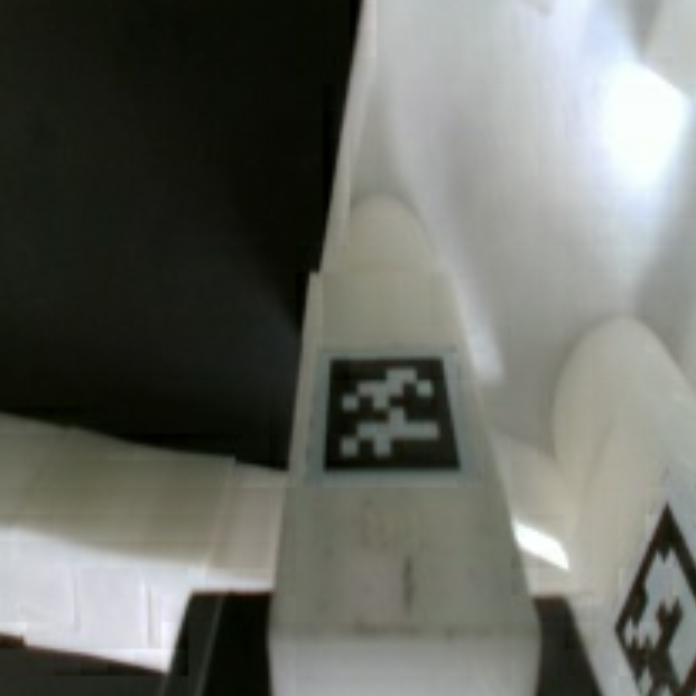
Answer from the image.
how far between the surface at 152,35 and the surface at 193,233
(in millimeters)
30 millimeters.
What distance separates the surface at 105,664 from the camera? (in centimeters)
18.6 centimeters.
